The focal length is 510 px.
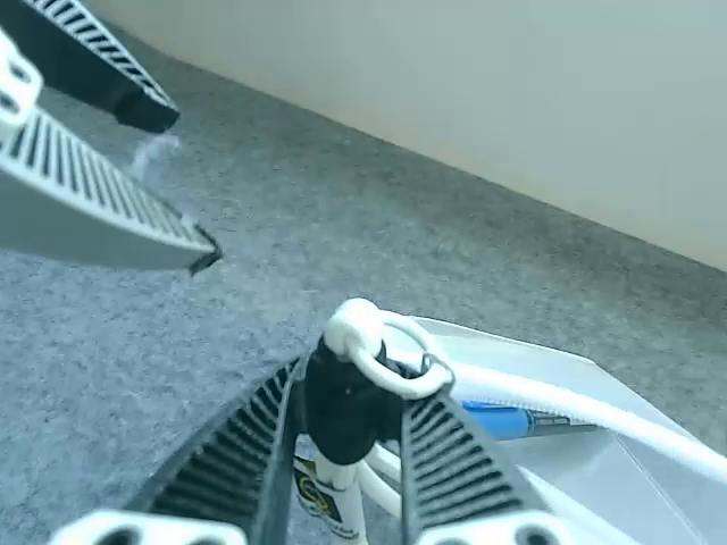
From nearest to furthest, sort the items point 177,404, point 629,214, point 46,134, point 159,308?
1. point 46,134
2. point 177,404
3. point 159,308
4. point 629,214

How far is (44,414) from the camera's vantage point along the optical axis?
0.886 feet

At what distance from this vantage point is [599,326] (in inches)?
15.08

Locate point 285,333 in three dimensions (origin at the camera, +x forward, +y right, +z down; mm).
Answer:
(336, -60, 40)

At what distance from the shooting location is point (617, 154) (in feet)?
1.47

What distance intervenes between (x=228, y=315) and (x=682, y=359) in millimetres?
320

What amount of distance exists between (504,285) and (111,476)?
29.1 cm

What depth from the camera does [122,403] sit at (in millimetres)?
281

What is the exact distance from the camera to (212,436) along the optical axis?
0.294ft

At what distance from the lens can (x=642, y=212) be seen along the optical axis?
0.47 meters

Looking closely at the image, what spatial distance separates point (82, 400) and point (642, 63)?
45.1cm

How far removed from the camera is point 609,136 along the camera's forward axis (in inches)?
17.42

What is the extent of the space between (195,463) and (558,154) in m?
0.46

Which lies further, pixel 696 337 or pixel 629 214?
pixel 629 214

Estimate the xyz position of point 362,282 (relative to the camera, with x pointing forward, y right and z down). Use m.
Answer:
(0.385, -0.011, 0.007)

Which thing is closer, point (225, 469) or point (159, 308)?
point (225, 469)

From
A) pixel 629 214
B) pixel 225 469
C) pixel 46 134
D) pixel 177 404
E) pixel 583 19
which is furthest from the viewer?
pixel 629 214

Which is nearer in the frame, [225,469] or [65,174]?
[225,469]

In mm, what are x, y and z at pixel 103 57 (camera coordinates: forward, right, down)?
(148, -79, -62)

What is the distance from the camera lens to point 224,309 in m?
0.34

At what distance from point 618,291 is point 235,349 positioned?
0.30 meters

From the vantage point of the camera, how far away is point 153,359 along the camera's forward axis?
0.31 metres

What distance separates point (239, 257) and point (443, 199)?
0.21m
